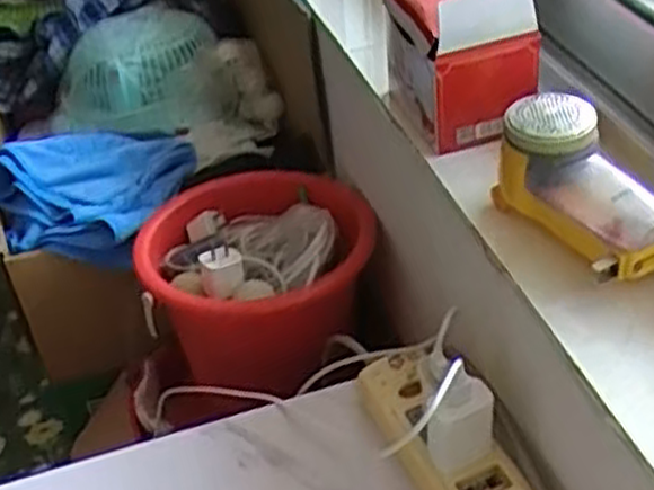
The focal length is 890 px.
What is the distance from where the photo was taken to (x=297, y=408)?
0.66m

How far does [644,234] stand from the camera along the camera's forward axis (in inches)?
19.48

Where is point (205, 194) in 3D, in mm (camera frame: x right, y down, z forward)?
(-119, -50, 879)

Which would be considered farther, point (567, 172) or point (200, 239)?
point (200, 239)

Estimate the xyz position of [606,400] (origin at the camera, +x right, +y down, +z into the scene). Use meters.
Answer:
(0.146, 0.081, 0.470)

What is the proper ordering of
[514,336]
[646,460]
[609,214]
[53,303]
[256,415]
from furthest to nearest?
[53,303]
[256,415]
[514,336]
[609,214]
[646,460]

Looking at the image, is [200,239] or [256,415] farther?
[200,239]

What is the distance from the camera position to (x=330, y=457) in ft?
2.04

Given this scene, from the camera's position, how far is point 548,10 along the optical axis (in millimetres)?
609

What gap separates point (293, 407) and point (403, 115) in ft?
0.76

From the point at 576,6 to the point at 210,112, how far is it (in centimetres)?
56.0

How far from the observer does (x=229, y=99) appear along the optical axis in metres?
1.10

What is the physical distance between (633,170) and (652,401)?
0.520 ft

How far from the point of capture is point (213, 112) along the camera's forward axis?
108.6 centimetres

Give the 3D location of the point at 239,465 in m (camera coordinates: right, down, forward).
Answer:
(-0.061, 0.154, 0.627)

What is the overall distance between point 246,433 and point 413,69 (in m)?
0.29

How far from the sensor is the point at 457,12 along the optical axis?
0.60 metres

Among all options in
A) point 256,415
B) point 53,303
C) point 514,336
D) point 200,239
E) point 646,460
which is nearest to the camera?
point 646,460

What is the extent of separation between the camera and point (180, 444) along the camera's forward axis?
0.64m

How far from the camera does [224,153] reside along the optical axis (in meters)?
1.01

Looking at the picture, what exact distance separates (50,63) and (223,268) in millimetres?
543

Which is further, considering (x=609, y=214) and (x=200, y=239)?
(x=200, y=239)
